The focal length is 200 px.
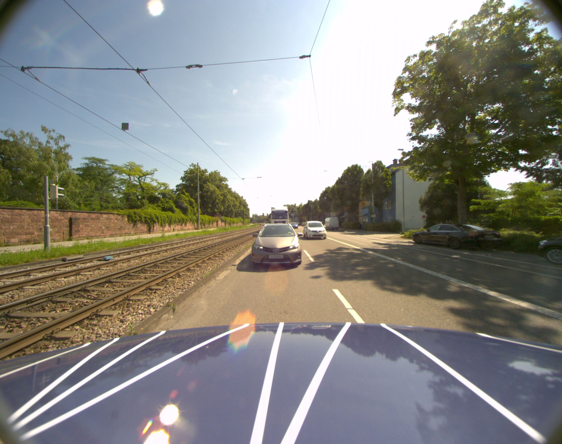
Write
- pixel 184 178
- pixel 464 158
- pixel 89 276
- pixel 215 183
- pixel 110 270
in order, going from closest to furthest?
1. pixel 89 276
2. pixel 110 270
3. pixel 464 158
4. pixel 184 178
5. pixel 215 183

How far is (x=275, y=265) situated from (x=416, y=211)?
31.8m

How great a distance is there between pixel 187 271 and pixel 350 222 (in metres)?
37.9

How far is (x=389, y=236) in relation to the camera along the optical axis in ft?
69.7

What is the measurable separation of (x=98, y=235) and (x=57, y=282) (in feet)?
42.5

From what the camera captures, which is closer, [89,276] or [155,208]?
[89,276]

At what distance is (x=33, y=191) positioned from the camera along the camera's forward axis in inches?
952

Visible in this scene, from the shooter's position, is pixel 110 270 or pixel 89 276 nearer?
pixel 89 276

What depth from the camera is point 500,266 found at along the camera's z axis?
729 centimetres

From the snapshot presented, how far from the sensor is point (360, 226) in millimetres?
38822

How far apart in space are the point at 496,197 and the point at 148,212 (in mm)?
32518

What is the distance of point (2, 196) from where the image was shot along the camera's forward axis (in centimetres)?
2536

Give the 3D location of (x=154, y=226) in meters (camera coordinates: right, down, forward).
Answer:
(-14.25, 0.29, 22.11)

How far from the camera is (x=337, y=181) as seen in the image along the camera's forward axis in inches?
1691

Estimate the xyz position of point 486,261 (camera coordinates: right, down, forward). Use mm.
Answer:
(8536, 1553, 8248)

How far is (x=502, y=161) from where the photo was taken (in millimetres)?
12250

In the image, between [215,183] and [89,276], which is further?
[215,183]

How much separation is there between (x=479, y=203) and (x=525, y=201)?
2609 mm

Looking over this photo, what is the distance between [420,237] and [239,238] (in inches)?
616

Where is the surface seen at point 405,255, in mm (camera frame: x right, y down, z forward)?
(5676, 1451, 9037)

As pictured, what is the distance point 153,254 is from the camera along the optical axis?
9599 millimetres

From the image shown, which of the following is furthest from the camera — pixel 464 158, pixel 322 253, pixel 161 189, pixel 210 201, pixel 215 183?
pixel 215 183

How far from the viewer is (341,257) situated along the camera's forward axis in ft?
28.8
